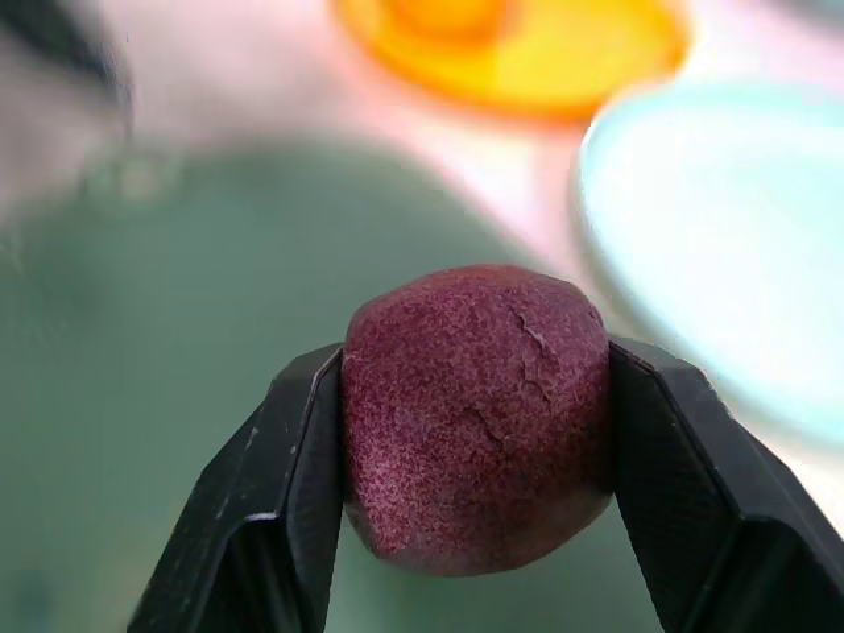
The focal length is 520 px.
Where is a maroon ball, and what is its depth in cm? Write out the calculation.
Position in the image: (476, 368)
Endpoints: (472, 267), (481, 573)
Span in pixels = √((481 - 472)² + (573 - 267)²) = 306 px
Actual span ≈ 4.8 cm
Distance = focal length · actual span / span in pixels = 520 · 4.8 / 306 = 8.2 cm
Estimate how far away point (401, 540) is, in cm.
7.7
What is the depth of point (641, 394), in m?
0.075
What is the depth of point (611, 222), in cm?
20.4
